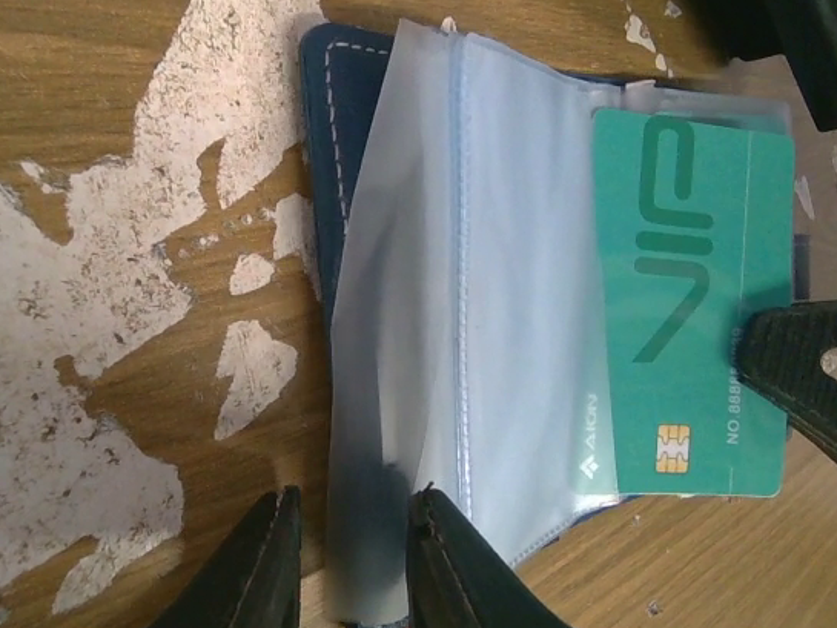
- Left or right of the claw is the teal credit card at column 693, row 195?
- Right, that's it.
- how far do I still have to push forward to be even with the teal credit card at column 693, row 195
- I'd say 63 millimetres.
